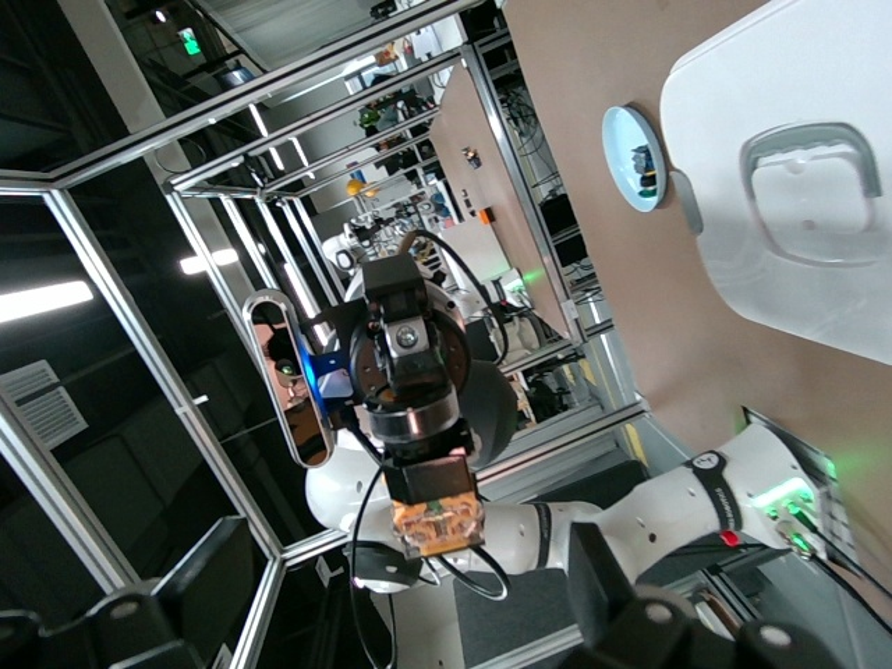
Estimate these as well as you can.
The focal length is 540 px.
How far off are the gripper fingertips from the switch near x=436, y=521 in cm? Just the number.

4.3

